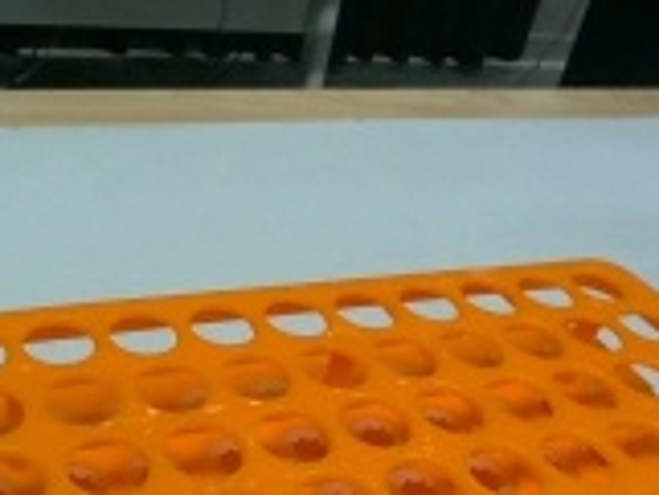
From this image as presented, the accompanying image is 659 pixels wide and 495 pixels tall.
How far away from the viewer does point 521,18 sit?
9.110ft

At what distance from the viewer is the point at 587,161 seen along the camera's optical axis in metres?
0.550

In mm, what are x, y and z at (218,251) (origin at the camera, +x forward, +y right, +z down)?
(369, -47, 2)

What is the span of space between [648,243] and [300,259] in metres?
0.191

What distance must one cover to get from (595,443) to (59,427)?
13.3 cm

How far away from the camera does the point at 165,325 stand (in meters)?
0.236

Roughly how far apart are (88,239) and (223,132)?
5.48 inches

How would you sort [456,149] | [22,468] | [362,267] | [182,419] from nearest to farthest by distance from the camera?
[22,468] → [182,419] → [362,267] → [456,149]

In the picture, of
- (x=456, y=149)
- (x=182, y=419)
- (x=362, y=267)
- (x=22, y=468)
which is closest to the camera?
(x=22, y=468)

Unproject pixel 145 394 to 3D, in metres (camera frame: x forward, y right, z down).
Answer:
(0.214, -0.046, 0.036)

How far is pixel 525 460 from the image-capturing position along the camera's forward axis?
0.219m

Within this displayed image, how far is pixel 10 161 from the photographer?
39.9 centimetres

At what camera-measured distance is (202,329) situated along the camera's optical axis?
25.6 cm

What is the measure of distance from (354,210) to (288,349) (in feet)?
0.649

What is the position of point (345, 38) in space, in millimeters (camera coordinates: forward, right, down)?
(2532, 33, -575)

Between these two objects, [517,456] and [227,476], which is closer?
[227,476]

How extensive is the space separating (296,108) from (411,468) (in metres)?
0.403

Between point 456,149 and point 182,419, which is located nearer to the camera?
point 182,419

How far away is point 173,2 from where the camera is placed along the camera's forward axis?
6.068 ft

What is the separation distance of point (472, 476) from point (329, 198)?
230mm

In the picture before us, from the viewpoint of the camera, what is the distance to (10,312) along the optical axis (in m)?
0.223

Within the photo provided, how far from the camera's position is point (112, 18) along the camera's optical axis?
5.921 feet
